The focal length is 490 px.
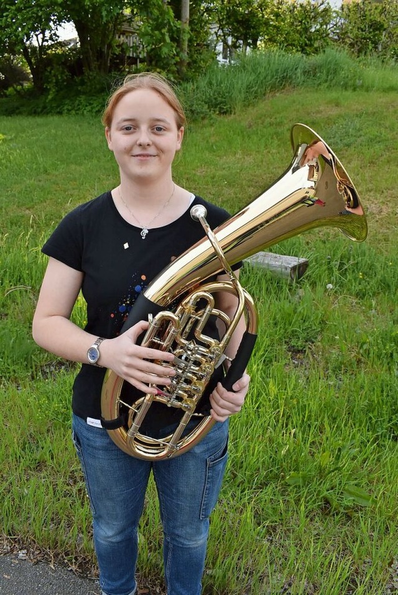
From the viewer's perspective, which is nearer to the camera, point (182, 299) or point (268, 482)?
point (182, 299)

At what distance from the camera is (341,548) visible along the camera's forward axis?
6.28 ft

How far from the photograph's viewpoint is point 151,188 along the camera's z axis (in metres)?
1.30

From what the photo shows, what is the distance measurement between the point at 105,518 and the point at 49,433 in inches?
42.3

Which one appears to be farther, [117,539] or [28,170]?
[28,170]

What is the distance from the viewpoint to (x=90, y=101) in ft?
31.5

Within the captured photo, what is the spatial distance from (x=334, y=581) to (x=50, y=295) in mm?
1436

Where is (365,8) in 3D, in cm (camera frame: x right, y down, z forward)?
(338, -585, 991)

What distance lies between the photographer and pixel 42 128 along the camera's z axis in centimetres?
859

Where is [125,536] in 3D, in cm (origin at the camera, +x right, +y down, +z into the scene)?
(-23, 74, 152)

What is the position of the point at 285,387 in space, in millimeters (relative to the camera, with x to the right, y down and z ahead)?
(459, 480, 2611)

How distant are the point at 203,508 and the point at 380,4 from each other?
11.4 meters

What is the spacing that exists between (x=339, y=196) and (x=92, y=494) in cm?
112

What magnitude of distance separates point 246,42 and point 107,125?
12.0 m

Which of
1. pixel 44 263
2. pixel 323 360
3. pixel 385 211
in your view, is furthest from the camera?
pixel 385 211

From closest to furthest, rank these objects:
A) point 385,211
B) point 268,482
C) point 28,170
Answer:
point 268,482 < point 385,211 < point 28,170

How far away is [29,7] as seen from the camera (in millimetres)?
9344

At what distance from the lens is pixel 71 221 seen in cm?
132

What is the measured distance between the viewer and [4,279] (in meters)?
3.69

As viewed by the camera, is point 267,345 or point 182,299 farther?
point 267,345

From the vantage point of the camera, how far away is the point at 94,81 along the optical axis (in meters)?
10.1

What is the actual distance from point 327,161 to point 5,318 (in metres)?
2.74

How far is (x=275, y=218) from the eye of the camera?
1276mm
